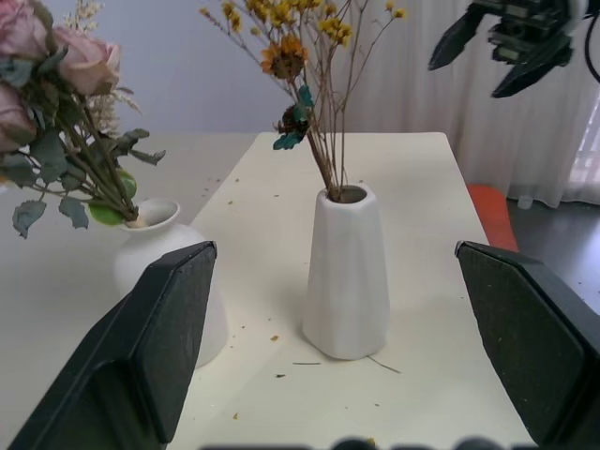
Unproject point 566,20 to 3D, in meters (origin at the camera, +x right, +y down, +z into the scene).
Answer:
(0.212, -0.165, 0.286)

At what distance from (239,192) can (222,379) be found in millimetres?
338

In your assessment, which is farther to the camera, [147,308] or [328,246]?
[328,246]

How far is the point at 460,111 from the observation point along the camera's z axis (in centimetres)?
150.7

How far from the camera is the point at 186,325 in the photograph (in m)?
0.080

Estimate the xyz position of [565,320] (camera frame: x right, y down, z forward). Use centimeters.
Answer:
(4.7, 1.6, 6.3)

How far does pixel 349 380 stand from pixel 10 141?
0.288 metres

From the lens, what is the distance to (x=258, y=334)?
348 mm

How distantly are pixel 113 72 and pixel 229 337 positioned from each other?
0.240 metres

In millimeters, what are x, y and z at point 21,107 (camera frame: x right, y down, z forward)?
(-163, -71, 211)

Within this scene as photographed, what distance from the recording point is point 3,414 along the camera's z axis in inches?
11.60

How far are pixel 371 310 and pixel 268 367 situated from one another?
105mm

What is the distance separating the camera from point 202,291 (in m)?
0.093

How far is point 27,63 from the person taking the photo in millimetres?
200

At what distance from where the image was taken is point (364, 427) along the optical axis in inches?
10.52

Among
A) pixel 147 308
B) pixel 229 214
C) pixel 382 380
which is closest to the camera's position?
pixel 147 308

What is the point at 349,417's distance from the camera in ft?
0.902

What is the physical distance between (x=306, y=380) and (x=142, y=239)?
17.3 centimetres

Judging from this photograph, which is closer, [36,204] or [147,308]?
[147,308]

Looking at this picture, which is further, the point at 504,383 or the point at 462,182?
the point at 462,182

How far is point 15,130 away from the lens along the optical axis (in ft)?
0.693

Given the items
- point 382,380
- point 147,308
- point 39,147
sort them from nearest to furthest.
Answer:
point 147,308
point 39,147
point 382,380

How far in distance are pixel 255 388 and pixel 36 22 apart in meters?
0.289
